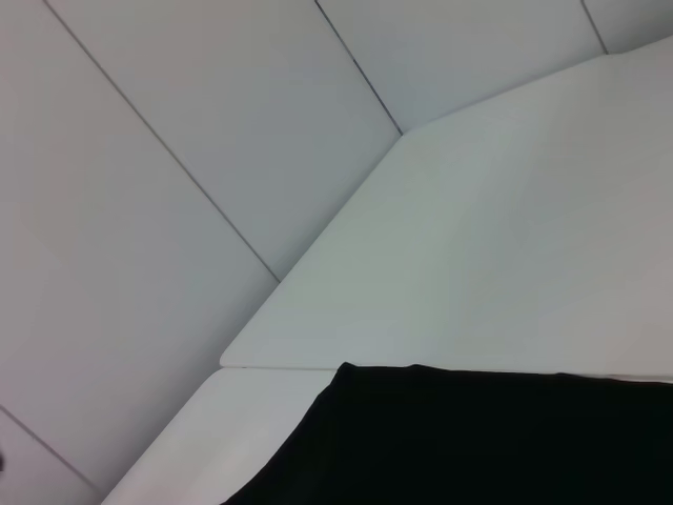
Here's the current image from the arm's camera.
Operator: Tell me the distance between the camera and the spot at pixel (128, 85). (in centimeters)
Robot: ~87.2 centimeters
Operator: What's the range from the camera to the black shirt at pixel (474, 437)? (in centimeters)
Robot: ~47.9 centimeters
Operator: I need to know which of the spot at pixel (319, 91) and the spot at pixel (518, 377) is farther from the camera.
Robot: The spot at pixel (319, 91)
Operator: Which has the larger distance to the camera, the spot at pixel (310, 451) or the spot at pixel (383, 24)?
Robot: The spot at pixel (383, 24)
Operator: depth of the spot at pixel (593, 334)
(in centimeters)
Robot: ~49.1 centimeters
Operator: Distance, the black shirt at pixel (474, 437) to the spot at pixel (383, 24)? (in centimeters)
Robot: ~76.5 centimeters
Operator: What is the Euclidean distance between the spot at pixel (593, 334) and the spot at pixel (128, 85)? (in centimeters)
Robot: ~67.9 centimeters
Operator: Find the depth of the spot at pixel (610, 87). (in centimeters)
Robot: ~81.5 centimeters
